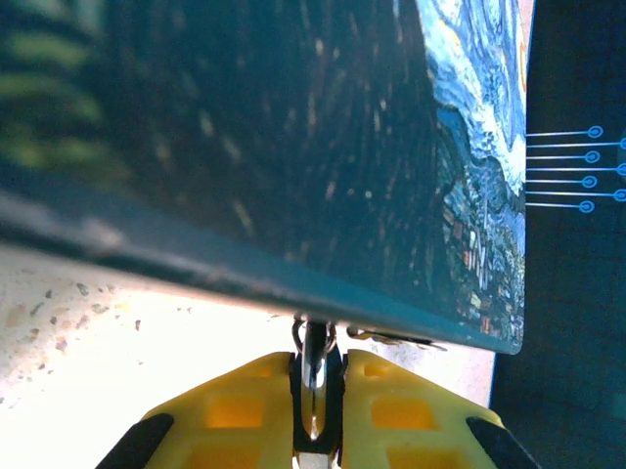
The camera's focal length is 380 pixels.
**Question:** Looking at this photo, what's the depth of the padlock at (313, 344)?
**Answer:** roughly 7 centimetres

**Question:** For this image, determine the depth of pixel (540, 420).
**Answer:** roughly 58 centimetres

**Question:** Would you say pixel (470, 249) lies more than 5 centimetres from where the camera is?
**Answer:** yes

